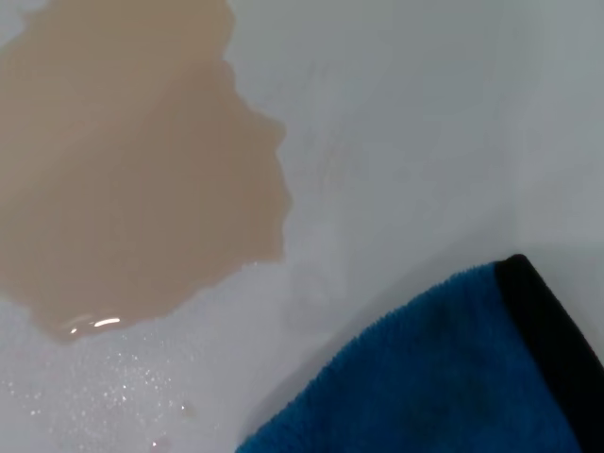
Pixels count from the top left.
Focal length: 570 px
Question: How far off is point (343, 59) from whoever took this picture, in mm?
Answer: The depth is 229 mm.

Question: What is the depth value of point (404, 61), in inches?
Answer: Estimated at 9.0 in.

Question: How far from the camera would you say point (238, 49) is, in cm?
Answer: About 22.6 cm from the camera.

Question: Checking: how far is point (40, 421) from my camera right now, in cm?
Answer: Estimated at 23.2 cm.

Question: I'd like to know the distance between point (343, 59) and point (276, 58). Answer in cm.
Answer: Roughly 2.7 cm.

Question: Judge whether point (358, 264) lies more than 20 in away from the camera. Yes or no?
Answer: No

